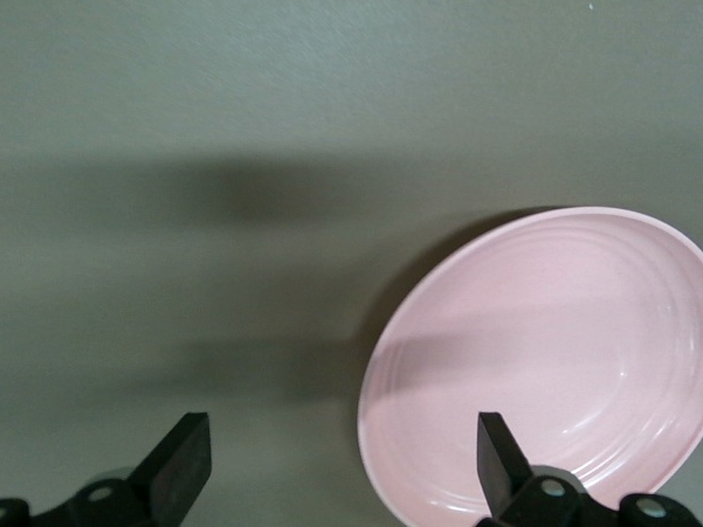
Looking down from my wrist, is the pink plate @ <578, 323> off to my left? no
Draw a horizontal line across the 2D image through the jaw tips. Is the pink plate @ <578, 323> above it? Yes.
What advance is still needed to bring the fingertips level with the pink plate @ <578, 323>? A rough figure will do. Looks like 8 centimeters.
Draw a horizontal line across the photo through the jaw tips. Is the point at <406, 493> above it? No.
